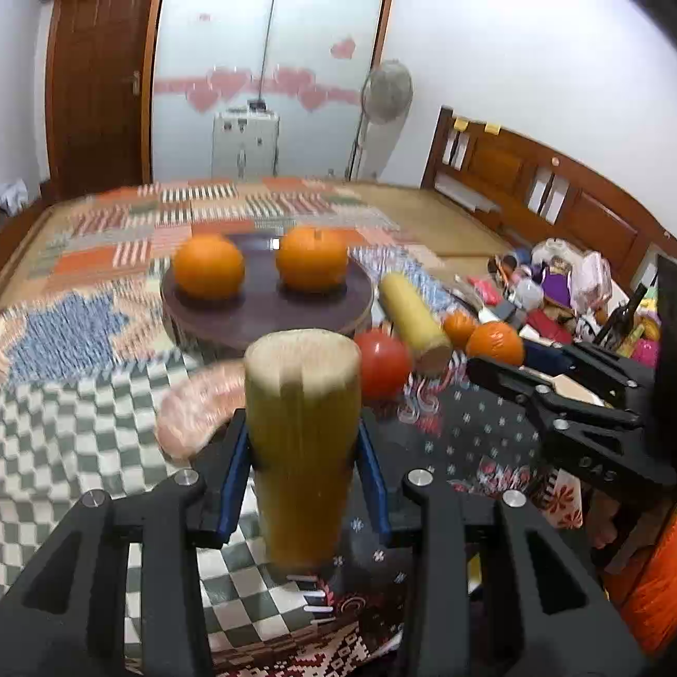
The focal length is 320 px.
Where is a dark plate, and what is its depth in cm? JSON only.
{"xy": [265, 306], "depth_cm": 28.2}
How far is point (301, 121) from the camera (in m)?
1.830
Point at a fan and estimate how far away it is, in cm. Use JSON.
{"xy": [386, 90], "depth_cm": 136.9}
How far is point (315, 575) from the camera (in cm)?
13.0
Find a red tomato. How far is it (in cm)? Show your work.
Location: (386, 360)
Opposite edges: (380, 331), (389, 398)
Apparent size = √((389 − 380)² + (398 − 331)²) = 68 px
True size ≈ 4.6 cm
Distance from the camera = focal length × true size ÷ apparent size = 320 × 4.6 ÷ 68 = 21.6 cm
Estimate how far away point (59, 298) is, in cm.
27.3
